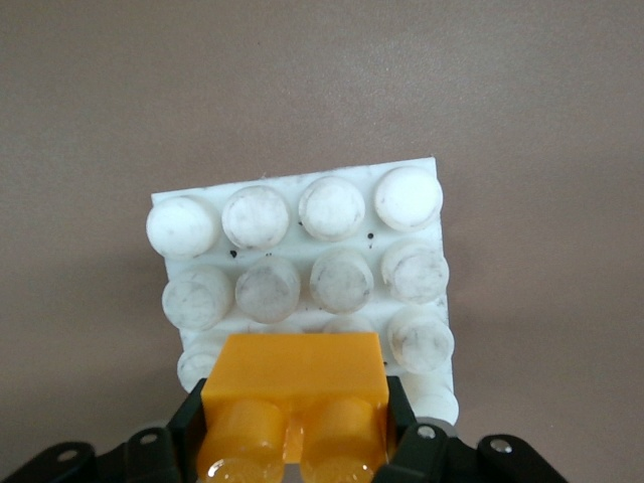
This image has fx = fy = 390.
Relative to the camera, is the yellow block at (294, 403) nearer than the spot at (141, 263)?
yes
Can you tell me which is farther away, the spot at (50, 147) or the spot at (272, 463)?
spot at (50, 147)
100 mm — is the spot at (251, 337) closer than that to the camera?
no
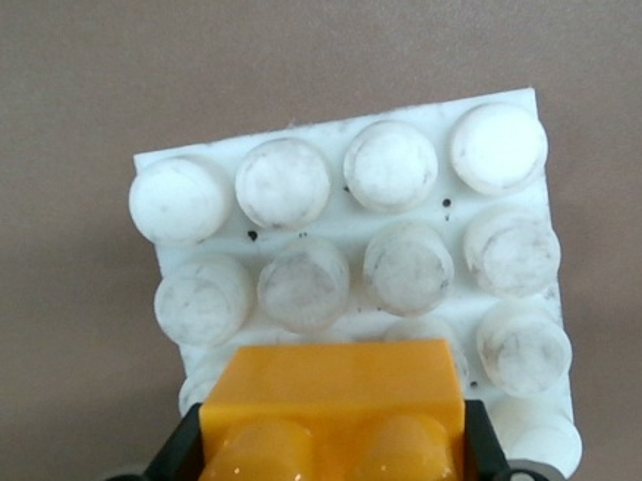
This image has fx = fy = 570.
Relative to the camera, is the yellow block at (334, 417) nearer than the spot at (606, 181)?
yes
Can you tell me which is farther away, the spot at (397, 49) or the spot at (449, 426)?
spot at (397, 49)
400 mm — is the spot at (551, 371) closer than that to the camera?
yes
